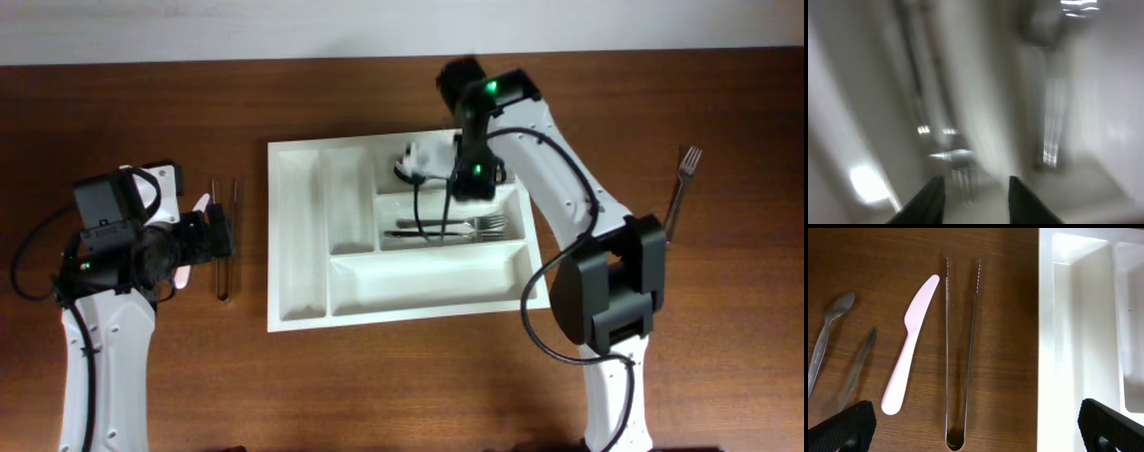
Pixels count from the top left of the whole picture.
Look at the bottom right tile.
closest to claw, the white knife at column 909, row 348 or the spoon at column 822, row 348 ... the white knife
